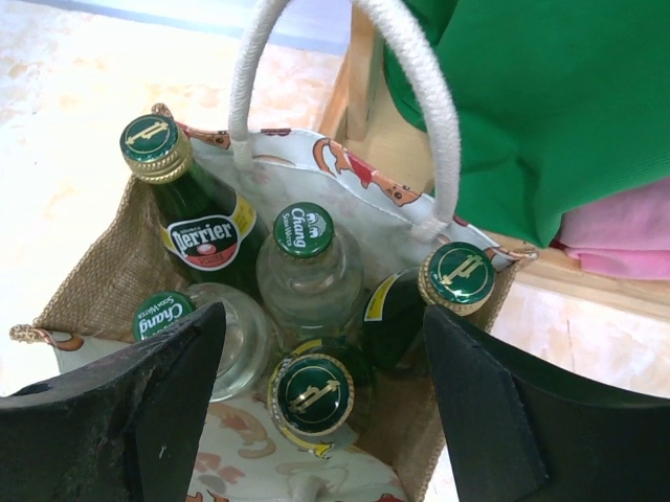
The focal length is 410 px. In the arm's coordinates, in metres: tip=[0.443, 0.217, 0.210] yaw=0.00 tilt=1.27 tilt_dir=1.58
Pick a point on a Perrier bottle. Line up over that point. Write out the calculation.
Perrier bottle: pixel (213, 232)
Spot straight below the gripper: (327, 348)
Offset right in the picture ≈ -0.061 m
Offset up in the picture ≈ 0.056 m
Picture right, in the arm's axes = (cos(yaw), sin(yaw)) = (cos(0.00), sin(0.00)) = (1.000, 0.000)
Picture up, in the arm's axes = (-sin(yaw), cos(yaw)) = (0.000, 1.000)
Move = offset right × picture right + offset up × picture up = -0.061 × (1.000, 0.000) + 0.056 × (0.000, 1.000) = (-0.061, 0.056) m
Goal = tip + move = (0.443, 0.217) + (-0.061, 0.056) = (0.382, 0.273) m
Distance to move = √((-0.061)² + 0.056²) = 0.083 m
Already lined up (within 0.02 m)? 0.083 ≥ 0.02, so no
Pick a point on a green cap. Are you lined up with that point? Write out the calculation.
Green cap: pixel (304, 227)
Spot straight below the gripper: (327, 348)
Offset right in the picture ≈ -0.009 m
Offset up in the picture ≈ 0.041 m
Picture right, in the arm's axes = (cos(yaw), sin(yaw)) = (cos(0.00), sin(0.00)) = (1.000, 0.000)
Picture up, in the arm's axes = (-sin(yaw), cos(yaw)) = (0.000, 1.000)
Move = offset right × picture right + offset up × picture up = -0.009 × (1.000, 0.000) + 0.041 × (0.000, 1.000) = (-0.009, 0.041) m
Goal = tip + move = (0.443, 0.217) + (-0.009, 0.041) = (0.434, 0.258) m
Distance to move = √((-0.009)² + 0.041²) = 0.042 m
Lined up (within 0.02 m)? 0.042 ≥ 0.02, so no
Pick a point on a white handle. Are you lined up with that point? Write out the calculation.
White handle: pixel (392, 18)
Spot straight below the gripper: (327, 348)
Offset right in the picture ≈ 0.020 m
Offset up in the picture ≈ 0.069 m
Picture right, in the arm's axes = (cos(yaw), sin(yaw)) = (cos(0.00), sin(0.00)) = (1.000, 0.000)
Picture up, in the arm's axes = (-sin(yaw), cos(yaw)) = (0.000, 1.000)
Move = offset right × picture right + offset up × picture up = 0.020 × (1.000, 0.000) + 0.069 × (0.000, 1.000) = (0.020, 0.069) m
Goal = tip + move = (0.443, 0.217) + (0.020, 0.069) = (0.463, 0.286) m
Distance to move = √(0.020² + 0.069²) = 0.072 m
Lined up (within 0.02 m)? 0.072 ≥ 0.02, so no
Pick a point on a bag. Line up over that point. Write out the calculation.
Bag: pixel (277, 167)
Spot straight below the gripper: (327, 348)
Offset right in the picture ≈ -0.030 m
Offset up in the picture ≈ 0.103 m
Picture right, in the arm's axes = (cos(yaw), sin(yaw)) = (cos(0.00), sin(0.00)) = (1.000, 0.000)
Picture up, in the arm's axes = (-sin(yaw), cos(yaw)) = (0.000, 1.000)
Move = offset right × picture right + offset up × picture up = -0.030 × (1.000, 0.000) + 0.103 × (0.000, 1.000) = (-0.030, 0.103) m
Goal = tip + move = (0.443, 0.217) + (-0.030, 0.103) = (0.413, 0.320) m
Distance to move = √((-0.030)² + 0.103²) = 0.107 m
Already lined up (within 0.02 m)? 0.107 ≥ 0.02, so no
